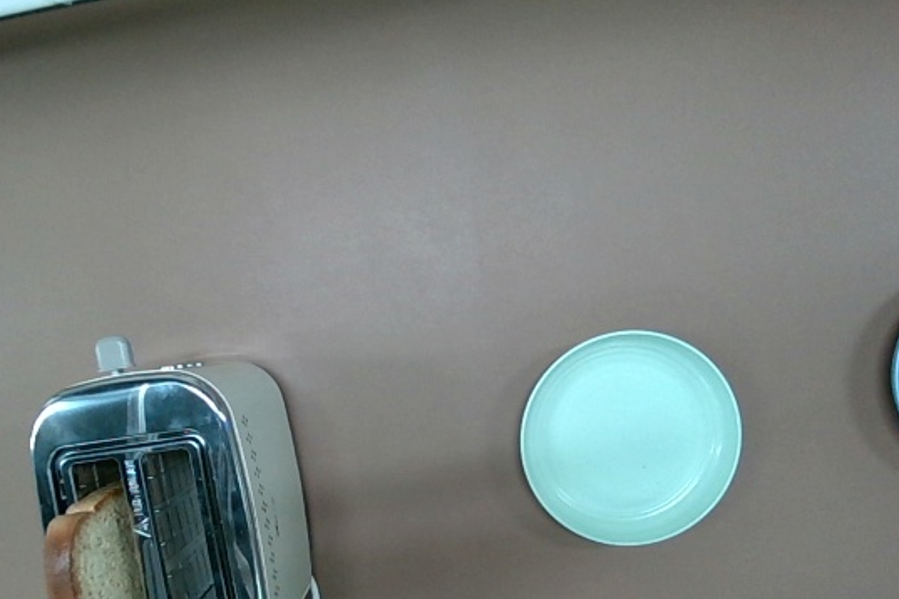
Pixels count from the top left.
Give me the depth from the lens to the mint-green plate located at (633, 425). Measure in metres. 0.603 m
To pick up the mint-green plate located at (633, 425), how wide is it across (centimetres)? 19.9 cm
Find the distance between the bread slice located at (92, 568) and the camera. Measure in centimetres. 43.4 cm
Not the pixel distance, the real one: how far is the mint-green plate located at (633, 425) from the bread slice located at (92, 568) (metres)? 0.468 m
